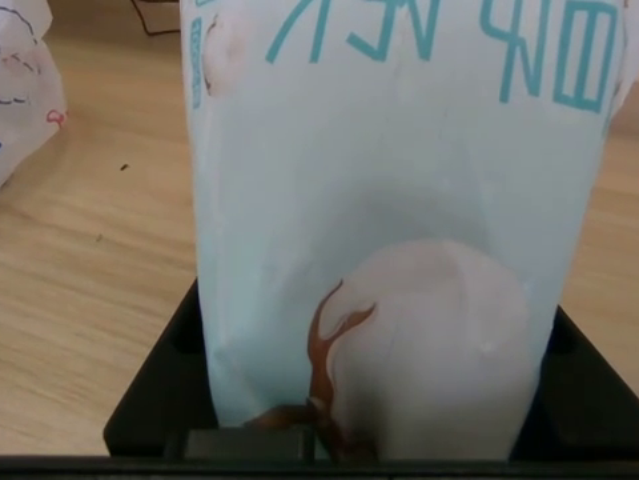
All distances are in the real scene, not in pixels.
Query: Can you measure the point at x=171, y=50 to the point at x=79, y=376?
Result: 0.328 m
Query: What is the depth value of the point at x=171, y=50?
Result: 0.400 m
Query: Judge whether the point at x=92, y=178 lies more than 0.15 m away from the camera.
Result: Yes
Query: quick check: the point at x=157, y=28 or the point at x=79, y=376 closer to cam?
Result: The point at x=79, y=376
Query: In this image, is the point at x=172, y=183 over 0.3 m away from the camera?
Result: No
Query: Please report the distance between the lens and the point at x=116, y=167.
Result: 0.267 m
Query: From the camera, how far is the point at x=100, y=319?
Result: 0.186 m
